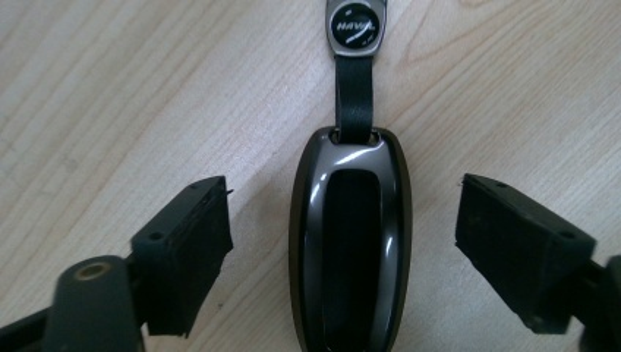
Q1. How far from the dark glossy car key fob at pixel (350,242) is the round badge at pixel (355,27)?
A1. 7.3 cm

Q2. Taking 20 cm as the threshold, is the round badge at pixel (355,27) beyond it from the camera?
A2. no

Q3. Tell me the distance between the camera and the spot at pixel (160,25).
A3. 12.0 cm

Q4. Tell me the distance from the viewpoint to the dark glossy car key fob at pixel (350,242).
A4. 10.4 cm

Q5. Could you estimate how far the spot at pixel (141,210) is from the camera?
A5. 12.6 cm

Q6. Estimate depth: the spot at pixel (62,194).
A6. 12.7 cm

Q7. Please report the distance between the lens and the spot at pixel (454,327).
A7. 12.3 cm

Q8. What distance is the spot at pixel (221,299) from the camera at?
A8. 12.7 cm

